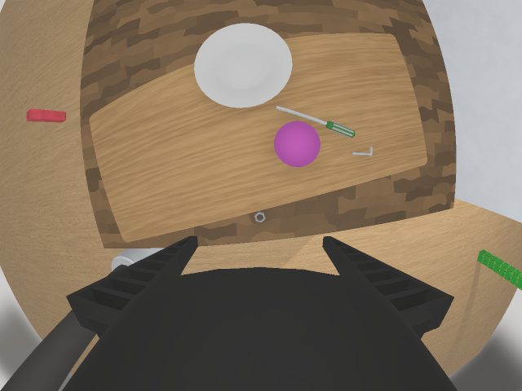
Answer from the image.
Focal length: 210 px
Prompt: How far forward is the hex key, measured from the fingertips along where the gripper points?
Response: 21.6 centimeters from the fingertips.

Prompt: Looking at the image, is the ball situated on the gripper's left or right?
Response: Right, no doubt.

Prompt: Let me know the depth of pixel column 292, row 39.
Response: Looks like 28.4 centimeters.

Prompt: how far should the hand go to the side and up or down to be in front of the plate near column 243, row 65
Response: Just 2.7 centimeters to the left and 19.8 centimeters up.

